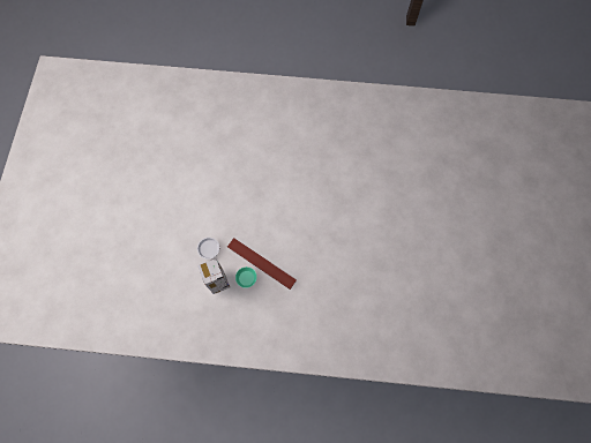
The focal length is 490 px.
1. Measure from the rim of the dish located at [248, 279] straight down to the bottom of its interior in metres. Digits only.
0.012
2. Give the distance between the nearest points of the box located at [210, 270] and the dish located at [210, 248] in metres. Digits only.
0.037
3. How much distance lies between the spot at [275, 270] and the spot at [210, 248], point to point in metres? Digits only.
0.172
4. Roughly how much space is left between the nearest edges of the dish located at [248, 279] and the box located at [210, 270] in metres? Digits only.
0.018
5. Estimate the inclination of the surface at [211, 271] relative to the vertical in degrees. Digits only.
90
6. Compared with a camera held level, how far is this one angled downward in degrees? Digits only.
71
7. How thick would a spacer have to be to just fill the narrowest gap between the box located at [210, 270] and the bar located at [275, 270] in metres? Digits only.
0.052
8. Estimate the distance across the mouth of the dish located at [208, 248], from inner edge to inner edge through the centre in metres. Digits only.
0.050
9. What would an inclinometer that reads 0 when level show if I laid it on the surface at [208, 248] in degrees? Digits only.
1
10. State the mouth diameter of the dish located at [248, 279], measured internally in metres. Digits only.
0.050
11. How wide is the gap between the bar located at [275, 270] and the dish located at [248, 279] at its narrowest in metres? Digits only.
0.013
